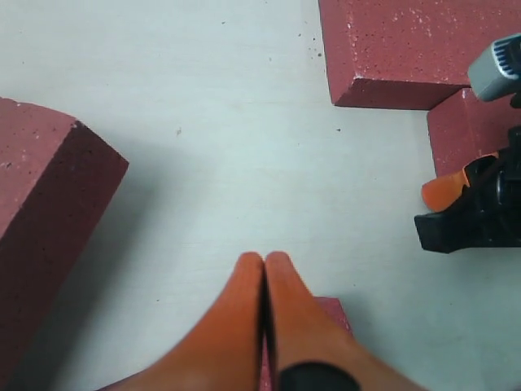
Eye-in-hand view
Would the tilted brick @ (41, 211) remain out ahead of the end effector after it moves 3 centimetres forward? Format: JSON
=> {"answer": true}
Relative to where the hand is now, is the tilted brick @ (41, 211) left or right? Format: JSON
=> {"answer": "left"}
